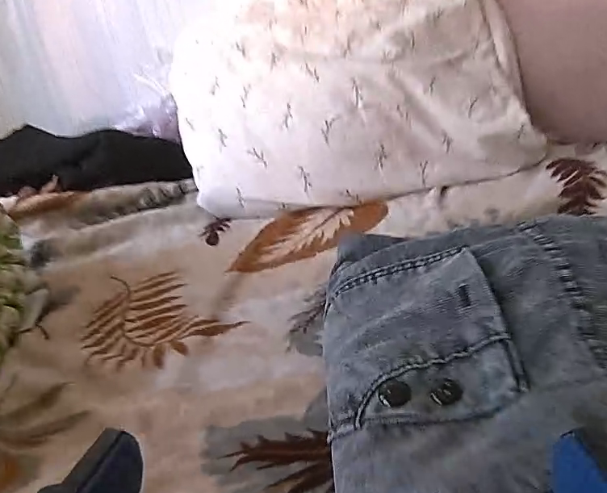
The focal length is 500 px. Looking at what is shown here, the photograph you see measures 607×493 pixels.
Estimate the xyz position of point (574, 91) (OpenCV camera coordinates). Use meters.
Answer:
(0.327, -0.198, 0.526)

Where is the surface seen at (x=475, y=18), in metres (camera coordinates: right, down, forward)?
(0.195, -0.274, 0.518)

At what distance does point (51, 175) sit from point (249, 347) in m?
0.45

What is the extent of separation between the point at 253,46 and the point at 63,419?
0.43 meters

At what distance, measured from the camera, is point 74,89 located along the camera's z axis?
0.88 m

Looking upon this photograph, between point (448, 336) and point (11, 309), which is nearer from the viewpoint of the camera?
point (448, 336)

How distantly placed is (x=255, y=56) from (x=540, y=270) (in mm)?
406

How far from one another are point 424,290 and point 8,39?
39.41 inches

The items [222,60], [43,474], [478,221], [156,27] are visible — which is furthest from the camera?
[156,27]

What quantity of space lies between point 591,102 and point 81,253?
2.102ft

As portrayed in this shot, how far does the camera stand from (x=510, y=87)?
48.9cm

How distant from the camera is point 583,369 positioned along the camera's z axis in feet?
0.60

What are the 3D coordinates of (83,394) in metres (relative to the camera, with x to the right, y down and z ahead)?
(-0.165, 0.106, 0.331)

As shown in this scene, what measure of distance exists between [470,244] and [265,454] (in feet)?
0.56

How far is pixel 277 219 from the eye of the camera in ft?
1.71

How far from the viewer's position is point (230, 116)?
0.52m

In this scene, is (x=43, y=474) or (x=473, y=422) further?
(x=43, y=474)

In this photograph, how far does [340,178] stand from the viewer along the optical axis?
0.49 m

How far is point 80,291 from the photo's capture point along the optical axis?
481mm

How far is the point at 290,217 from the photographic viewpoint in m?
0.51

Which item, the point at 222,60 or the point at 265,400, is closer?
the point at 265,400

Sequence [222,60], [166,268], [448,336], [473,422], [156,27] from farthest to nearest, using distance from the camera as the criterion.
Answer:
1. [156,27]
2. [222,60]
3. [166,268]
4. [448,336]
5. [473,422]

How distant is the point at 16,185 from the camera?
63.8cm
